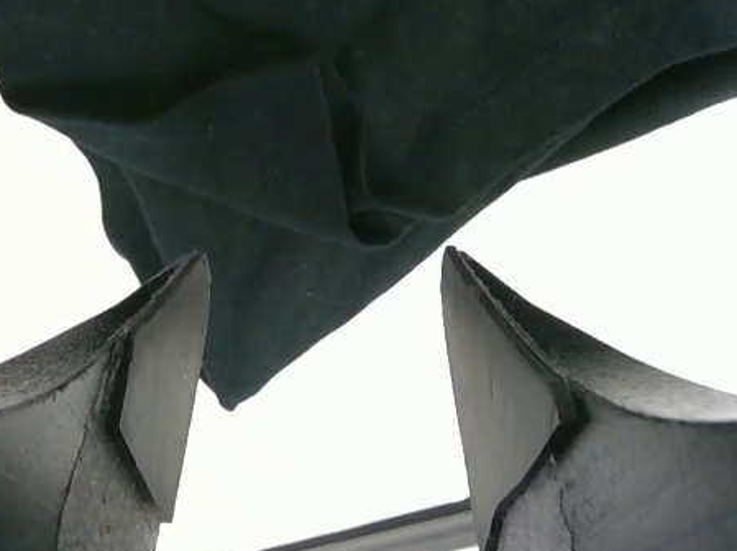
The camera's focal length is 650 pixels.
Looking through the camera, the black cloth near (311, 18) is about 17 cm away.
